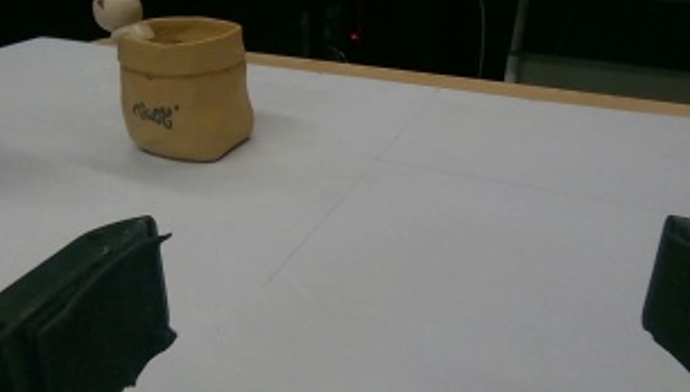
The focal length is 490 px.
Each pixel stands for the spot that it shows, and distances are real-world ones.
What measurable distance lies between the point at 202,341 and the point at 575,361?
0.473 feet

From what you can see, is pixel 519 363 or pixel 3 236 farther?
pixel 3 236

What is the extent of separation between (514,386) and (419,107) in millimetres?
267

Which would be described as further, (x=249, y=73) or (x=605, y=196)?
(x=249, y=73)

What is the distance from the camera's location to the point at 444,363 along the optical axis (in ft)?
0.59

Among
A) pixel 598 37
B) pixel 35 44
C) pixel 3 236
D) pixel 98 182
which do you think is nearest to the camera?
pixel 3 236

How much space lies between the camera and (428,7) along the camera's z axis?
1641 mm

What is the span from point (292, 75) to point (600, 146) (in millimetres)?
281

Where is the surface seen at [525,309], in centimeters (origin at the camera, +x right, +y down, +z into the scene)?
(7.6, 4.8, 20.2)

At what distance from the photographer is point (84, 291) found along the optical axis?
0.07m

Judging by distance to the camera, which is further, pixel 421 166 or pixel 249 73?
pixel 249 73

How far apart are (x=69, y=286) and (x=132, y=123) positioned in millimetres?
289

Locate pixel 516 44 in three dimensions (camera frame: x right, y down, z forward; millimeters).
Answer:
(556, -488, 1586)

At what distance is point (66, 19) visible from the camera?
140.1 centimetres

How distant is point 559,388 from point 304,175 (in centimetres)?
19.0

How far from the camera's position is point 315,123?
1.238 ft

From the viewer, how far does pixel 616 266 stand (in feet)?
0.73

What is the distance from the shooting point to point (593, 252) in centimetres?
23.3

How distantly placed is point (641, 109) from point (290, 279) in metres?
0.38

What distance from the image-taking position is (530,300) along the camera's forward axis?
0.21 m

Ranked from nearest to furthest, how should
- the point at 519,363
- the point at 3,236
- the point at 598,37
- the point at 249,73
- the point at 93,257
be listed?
the point at 93,257 < the point at 519,363 < the point at 3,236 < the point at 249,73 < the point at 598,37

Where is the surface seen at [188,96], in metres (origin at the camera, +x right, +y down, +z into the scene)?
(-0.094, -0.060, 0.304)

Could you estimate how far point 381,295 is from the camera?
0.698 ft
